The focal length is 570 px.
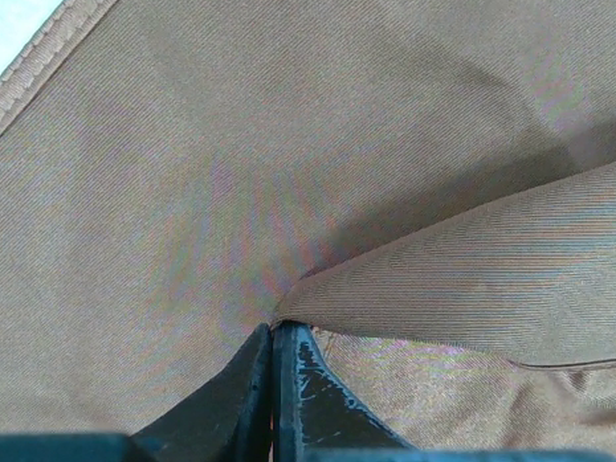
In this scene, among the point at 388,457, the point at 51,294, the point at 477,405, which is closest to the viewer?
the point at 388,457

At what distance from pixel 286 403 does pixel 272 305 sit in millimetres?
62

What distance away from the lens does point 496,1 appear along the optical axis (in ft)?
0.422

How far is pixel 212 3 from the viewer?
12.6 cm

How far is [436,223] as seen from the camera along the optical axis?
0.148 meters

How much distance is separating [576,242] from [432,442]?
0.076m

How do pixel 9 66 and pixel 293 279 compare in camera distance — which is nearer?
pixel 9 66

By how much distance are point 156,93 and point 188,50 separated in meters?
0.012

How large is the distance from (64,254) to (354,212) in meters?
0.075

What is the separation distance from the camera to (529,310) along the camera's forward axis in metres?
0.155

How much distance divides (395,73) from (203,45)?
1.76 inches

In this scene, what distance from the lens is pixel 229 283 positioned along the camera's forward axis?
150 millimetres

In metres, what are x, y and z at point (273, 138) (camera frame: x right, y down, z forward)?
(-0.008, -0.022, 0.137)

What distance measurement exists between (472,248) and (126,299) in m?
0.091

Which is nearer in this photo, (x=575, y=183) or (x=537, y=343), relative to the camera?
(x=575, y=183)

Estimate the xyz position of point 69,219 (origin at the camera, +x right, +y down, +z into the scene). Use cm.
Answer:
(-5.9, -0.3, 14.2)

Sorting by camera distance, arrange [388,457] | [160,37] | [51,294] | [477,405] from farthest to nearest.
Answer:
[477,405]
[51,294]
[160,37]
[388,457]

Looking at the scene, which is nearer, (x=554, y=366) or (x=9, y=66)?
(x=9, y=66)

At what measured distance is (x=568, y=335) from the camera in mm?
161

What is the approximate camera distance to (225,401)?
9.2cm

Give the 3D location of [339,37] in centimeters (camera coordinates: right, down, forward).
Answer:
(0.7, -4.4, 13.0)

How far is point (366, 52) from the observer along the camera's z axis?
0.131 m

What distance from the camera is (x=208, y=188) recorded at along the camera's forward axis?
141 millimetres
